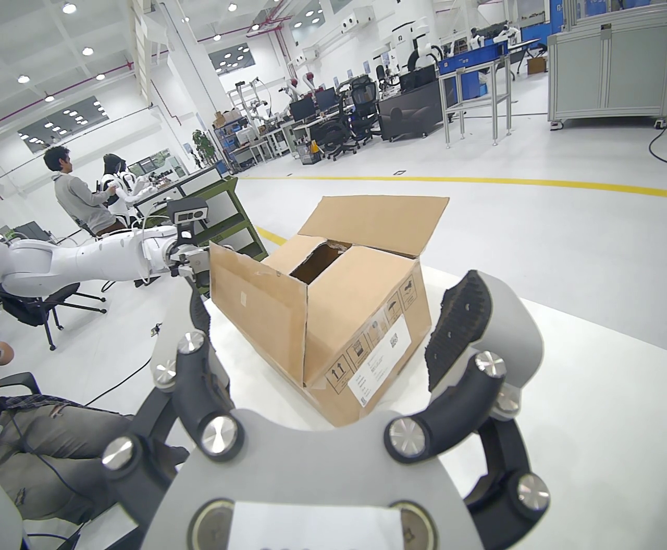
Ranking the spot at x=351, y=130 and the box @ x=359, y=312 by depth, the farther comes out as the spot at x=351, y=130.
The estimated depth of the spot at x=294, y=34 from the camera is 19.5 feet.
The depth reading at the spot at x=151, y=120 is 18.7 feet.
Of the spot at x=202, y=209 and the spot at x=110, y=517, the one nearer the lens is the spot at x=202, y=209.
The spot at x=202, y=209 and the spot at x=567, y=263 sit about 5.3 feet from each other.
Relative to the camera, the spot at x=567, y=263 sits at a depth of 3.8 feet.
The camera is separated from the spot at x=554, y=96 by 7.7 feet.
